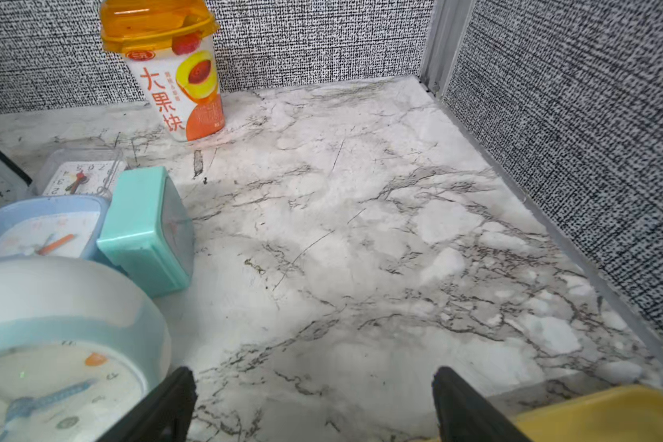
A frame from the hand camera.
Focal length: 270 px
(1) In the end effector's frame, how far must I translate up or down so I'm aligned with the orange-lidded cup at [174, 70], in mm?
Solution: The gripper should go 102 mm up.
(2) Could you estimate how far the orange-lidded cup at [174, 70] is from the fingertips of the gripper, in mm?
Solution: Estimated at 273 mm.
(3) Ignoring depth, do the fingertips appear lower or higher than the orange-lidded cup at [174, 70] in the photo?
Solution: In the photo, the fingertips appear lower than the orange-lidded cup at [174, 70].
